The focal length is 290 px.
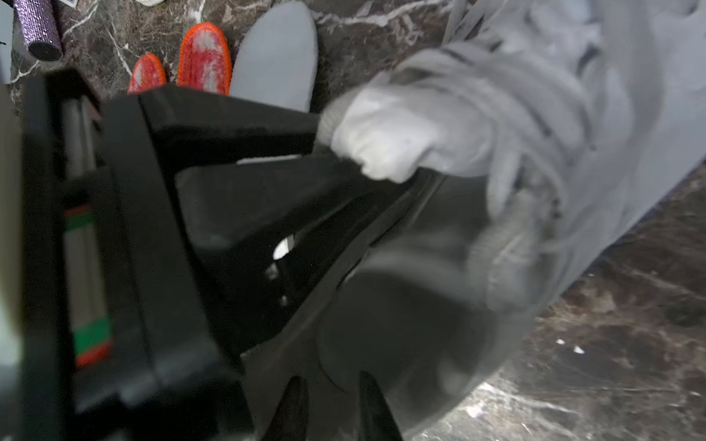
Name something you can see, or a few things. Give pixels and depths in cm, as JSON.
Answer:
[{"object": "grey insole", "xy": [276, 56], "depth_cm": 22.6}]

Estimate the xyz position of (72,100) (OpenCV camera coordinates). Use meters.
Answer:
(-0.078, -0.031, 0.075)

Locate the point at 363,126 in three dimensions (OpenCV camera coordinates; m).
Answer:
(0.002, -0.018, 0.062)

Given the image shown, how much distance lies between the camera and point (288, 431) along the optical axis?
71 millimetres

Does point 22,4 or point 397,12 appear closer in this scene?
point 397,12

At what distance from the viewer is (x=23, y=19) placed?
1.150 ft

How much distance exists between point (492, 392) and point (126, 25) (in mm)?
483

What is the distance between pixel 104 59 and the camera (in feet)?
1.11

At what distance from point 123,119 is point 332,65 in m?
0.18

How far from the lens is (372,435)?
7.1cm

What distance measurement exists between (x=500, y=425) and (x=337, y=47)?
252 mm

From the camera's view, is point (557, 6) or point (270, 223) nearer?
point (270, 223)

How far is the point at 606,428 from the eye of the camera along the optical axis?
16.0 cm

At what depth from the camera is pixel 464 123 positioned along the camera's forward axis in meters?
0.07

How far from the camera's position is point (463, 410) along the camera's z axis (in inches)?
7.24

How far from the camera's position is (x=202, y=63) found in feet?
0.86

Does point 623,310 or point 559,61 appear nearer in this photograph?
point 559,61

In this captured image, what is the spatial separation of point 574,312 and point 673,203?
0.06m
